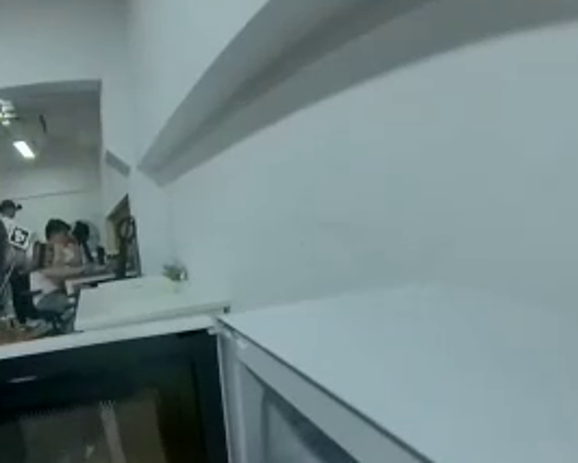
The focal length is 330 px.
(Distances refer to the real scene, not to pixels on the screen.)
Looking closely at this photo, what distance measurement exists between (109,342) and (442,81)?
0.56 meters

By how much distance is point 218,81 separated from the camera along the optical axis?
954mm

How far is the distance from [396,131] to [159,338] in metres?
0.52

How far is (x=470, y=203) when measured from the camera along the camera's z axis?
1.569 feet

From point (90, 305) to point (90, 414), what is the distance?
45.76 inches

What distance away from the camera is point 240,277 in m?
1.17

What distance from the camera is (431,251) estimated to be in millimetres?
534

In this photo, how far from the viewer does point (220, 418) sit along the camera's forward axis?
0.839 feet

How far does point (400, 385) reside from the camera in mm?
146

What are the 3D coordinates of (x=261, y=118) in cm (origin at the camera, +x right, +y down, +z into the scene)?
(-6.9, -32.4, 97.6)

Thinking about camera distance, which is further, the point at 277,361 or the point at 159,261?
the point at 159,261

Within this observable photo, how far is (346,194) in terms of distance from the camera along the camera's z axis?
0.70m

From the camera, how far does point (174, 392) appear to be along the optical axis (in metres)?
0.24

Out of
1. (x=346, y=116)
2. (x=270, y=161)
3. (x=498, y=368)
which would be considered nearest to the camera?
(x=498, y=368)

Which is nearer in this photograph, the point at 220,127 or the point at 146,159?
the point at 220,127

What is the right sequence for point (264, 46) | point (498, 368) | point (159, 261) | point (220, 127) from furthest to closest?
point (159, 261) > point (220, 127) > point (264, 46) > point (498, 368)

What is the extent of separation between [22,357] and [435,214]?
1.850 feet

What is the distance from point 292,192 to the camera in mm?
868

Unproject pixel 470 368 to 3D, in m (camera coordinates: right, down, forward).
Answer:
(0.105, 0.069, 0.168)

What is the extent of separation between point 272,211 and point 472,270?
1.918 feet

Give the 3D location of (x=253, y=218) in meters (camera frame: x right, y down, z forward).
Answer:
(-0.110, -0.043, 1.056)

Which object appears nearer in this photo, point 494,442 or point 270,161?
point 494,442

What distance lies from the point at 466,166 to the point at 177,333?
0.46 m
